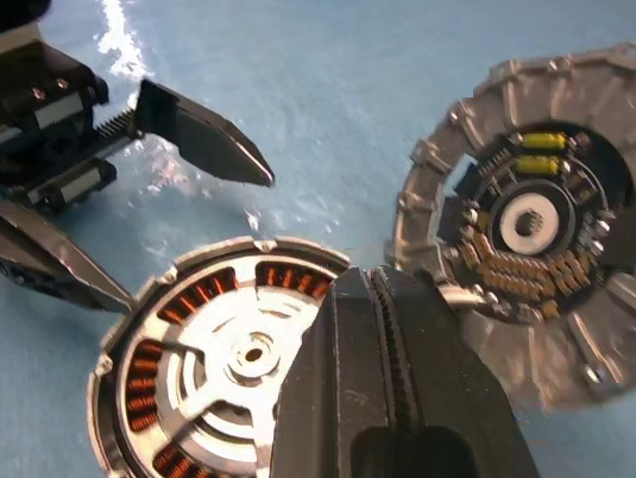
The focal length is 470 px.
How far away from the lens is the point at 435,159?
0.420 ft

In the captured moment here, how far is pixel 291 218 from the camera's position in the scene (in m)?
0.21

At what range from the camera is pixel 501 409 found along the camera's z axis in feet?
0.20

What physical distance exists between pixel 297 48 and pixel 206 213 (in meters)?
0.15

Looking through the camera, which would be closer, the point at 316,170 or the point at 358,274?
the point at 358,274

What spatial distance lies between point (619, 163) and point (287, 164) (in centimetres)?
15.4

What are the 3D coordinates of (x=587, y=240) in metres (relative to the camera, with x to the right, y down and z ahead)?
(0.060, 0.000, 0.104)

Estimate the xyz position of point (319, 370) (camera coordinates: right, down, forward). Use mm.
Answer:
(0, 19, 68)

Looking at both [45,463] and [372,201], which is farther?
[372,201]

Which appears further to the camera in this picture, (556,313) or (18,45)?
(18,45)

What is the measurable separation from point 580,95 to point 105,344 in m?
0.14

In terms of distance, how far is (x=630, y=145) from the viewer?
0.317 feet

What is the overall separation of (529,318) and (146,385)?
4.11 inches

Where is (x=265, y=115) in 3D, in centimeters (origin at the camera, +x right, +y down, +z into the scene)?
(-2.8, -6.7, 25.5)

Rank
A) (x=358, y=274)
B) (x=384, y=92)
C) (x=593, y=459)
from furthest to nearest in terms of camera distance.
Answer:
(x=384, y=92) > (x=593, y=459) > (x=358, y=274)

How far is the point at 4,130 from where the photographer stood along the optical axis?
0.15 m

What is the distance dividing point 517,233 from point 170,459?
0.11m

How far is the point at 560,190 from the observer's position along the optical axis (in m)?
0.11

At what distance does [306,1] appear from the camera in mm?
346

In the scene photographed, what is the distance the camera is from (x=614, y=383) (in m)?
0.09

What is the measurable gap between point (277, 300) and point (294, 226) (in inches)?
2.27

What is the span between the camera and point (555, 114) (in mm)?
107

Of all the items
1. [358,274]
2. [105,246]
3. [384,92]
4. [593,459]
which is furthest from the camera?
[384,92]
